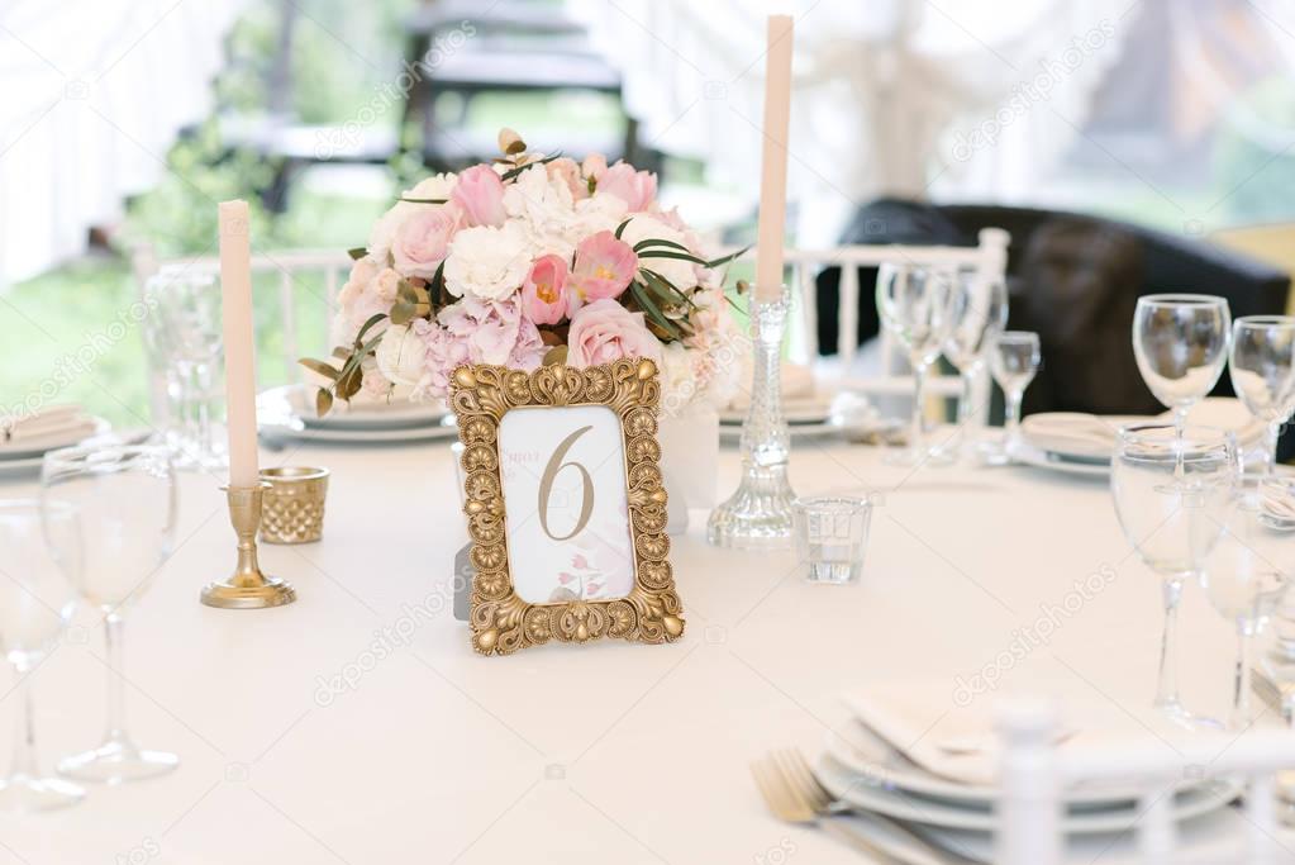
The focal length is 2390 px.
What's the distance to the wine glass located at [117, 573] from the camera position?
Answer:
1.43 m
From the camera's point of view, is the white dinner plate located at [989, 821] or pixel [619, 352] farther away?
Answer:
pixel [619, 352]
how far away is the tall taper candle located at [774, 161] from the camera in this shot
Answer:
1.85 m
